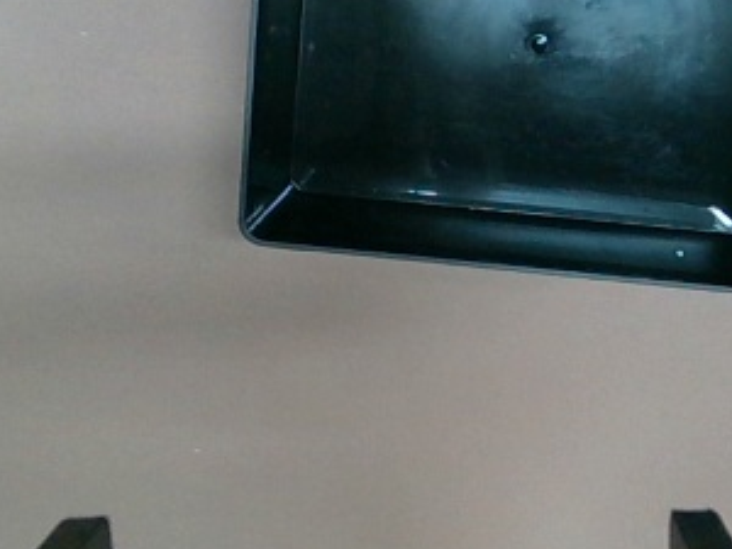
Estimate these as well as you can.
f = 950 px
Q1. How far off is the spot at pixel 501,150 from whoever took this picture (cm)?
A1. approx. 60.0 cm

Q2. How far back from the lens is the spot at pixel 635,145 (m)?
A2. approx. 0.588 m

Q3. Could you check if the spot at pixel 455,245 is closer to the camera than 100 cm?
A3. yes

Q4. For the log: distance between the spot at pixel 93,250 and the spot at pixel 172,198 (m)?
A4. approx. 0.066 m

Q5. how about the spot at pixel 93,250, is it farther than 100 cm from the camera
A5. no

